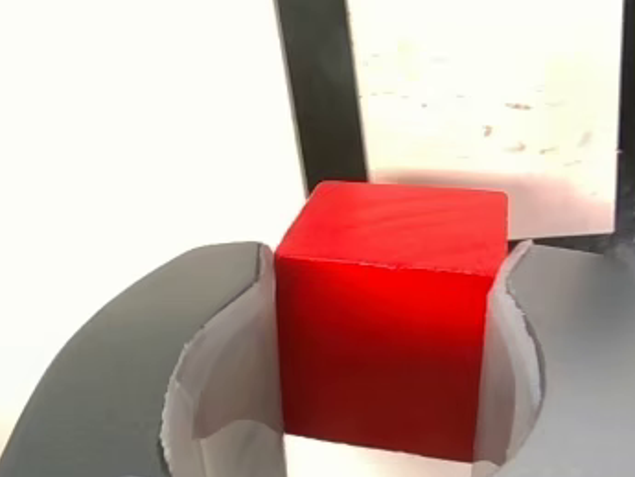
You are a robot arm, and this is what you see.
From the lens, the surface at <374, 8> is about 18 cm away.
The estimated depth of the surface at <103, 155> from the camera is 21 cm.
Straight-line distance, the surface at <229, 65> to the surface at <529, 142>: 8 cm.
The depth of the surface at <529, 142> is 18 cm.
